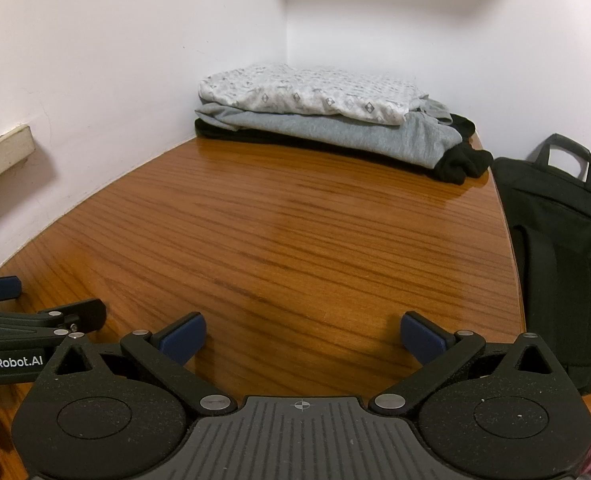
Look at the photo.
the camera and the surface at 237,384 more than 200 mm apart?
no
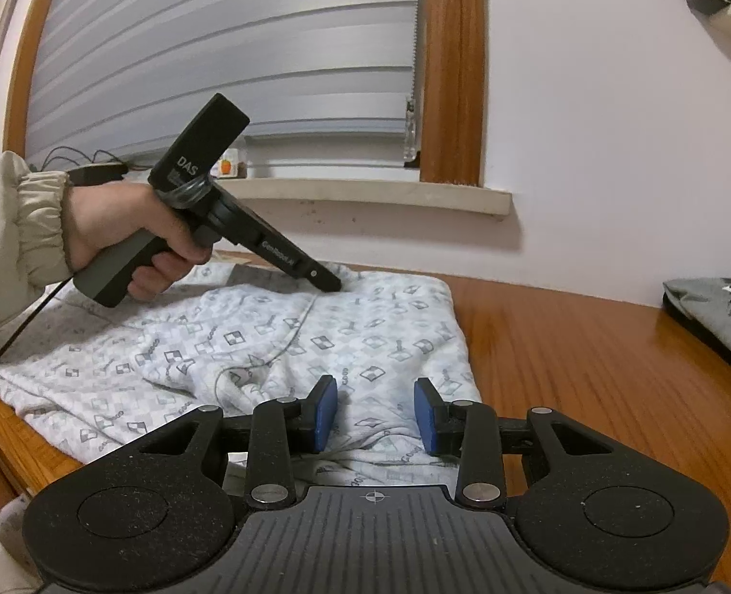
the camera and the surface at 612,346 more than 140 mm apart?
yes
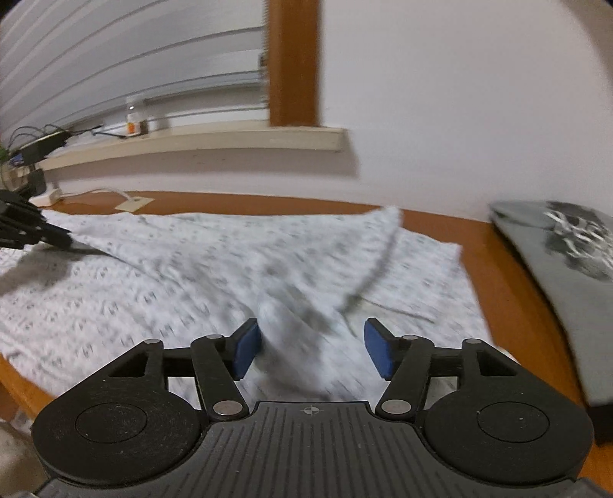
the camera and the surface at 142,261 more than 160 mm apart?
yes
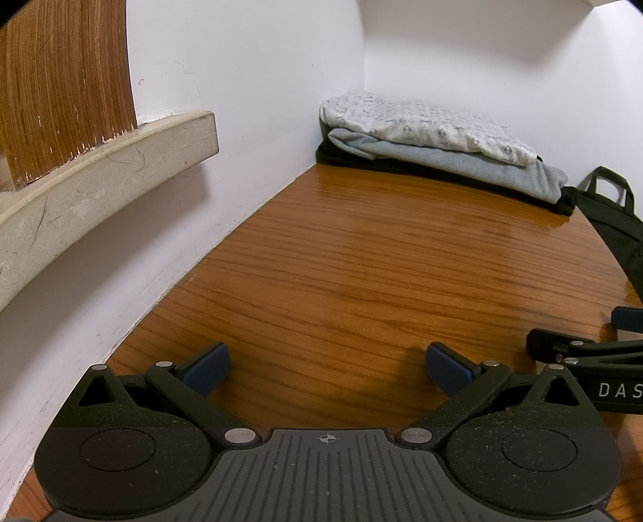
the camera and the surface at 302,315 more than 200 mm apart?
no
